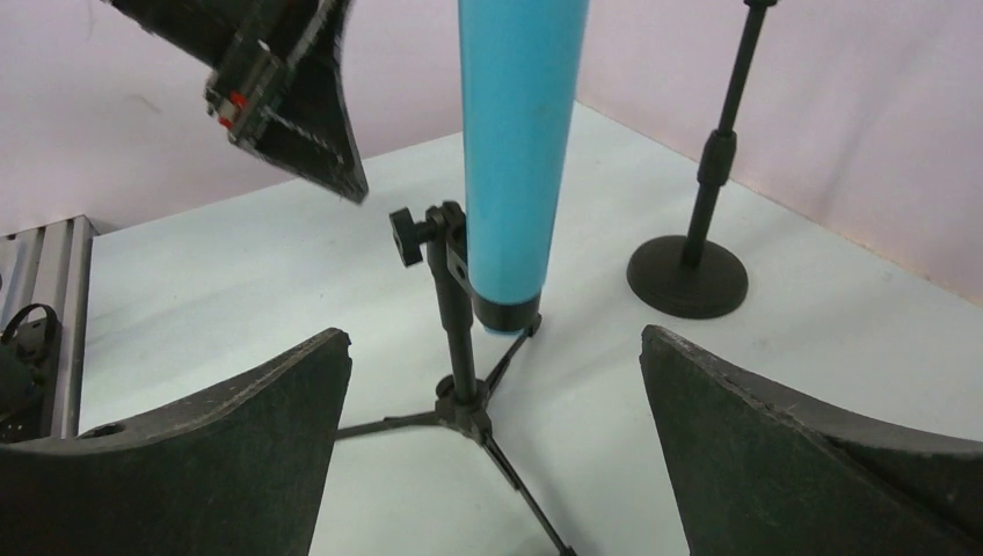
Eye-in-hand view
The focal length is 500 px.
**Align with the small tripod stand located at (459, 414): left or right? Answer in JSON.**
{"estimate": "left"}

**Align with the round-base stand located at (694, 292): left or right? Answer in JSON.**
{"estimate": "right"}

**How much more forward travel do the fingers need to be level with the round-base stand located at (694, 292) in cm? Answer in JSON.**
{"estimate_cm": 19.4}

